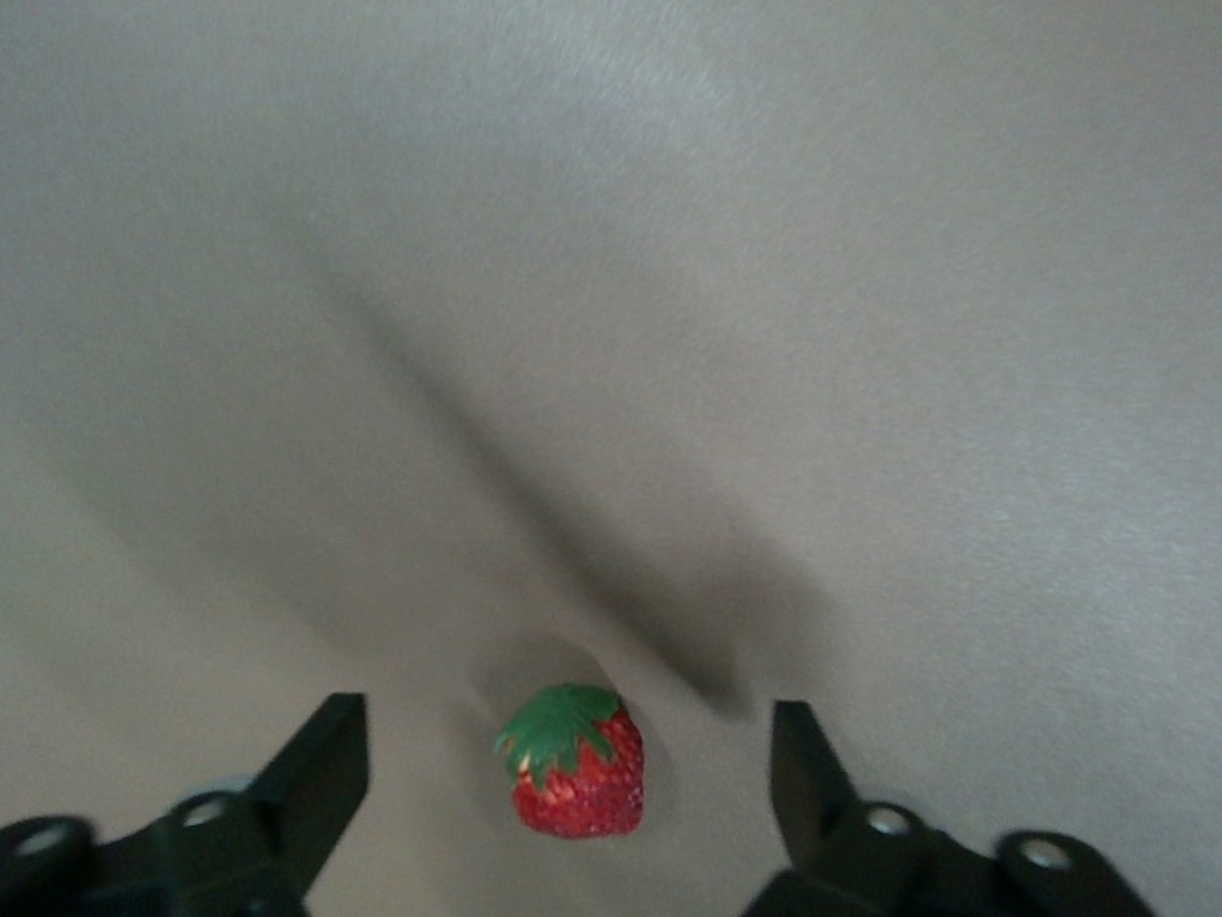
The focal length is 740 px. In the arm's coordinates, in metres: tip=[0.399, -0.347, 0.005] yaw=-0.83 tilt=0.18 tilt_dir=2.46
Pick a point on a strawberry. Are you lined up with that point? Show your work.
Strawberry: pixel (569, 746)
Spot straight below the gripper: (570, 746)
Error right in the picture ≈ 0.001 m
Error up in the picture ≈ 0.002 m
Picture right, in the arm's axes = (cos(yaw), sin(yaw)) = (cos(-0.83), sin(-0.83)) = (0.675, -0.738)
Picture up, in the arm's axes = (-sin(yaw), cos(yaw)) = (0.738, 0.675)
Move = error right · picture right + error up · picture up = 0.001 · (0.675, -0.738) + 0.002 · (0.738, 0.675) = (0.002, 0.001) m
Target = tip + move = (0.399, -0.347) + (0.002, 0.001) = (0.401, -0.346) m
Length of the move = √(0.002² + 0.001²) = 0.002 m
Lined up (within 0.02 m)? 0.002 < 0.02, so yes
